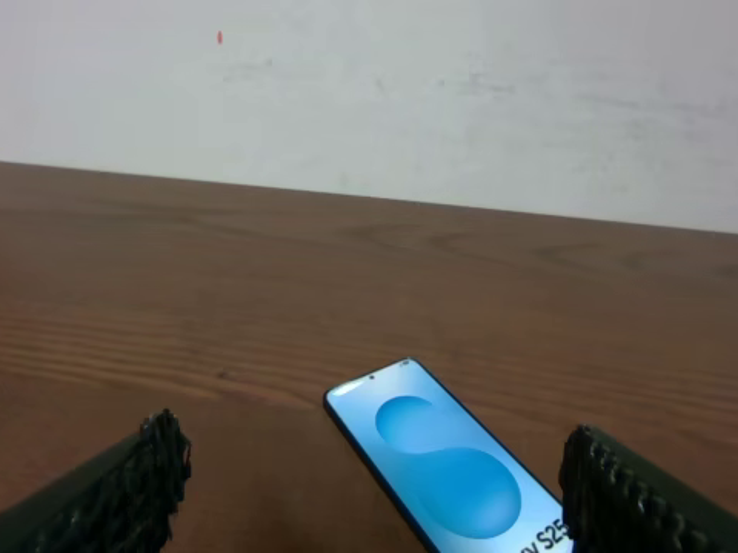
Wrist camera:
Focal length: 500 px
**Question:** What left-right shift would put the TCP in line with the phone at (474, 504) in m? Answer in JSON. Count right as positive.
**Answer:** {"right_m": 0.05}

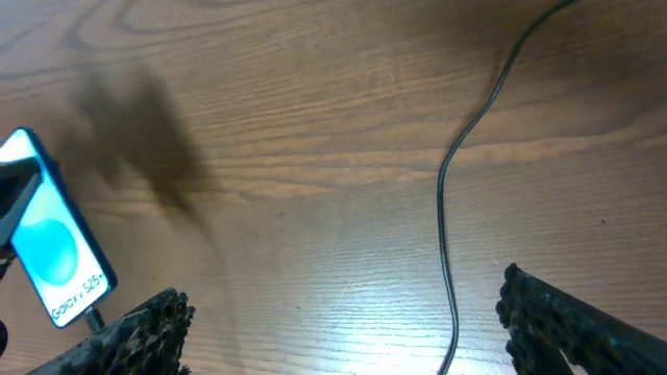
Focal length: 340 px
**Question:** What left-right shift would put the TCP in line with the phone in m? Answer in JSON. Positive means right.
**Answer:** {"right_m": -0.21}

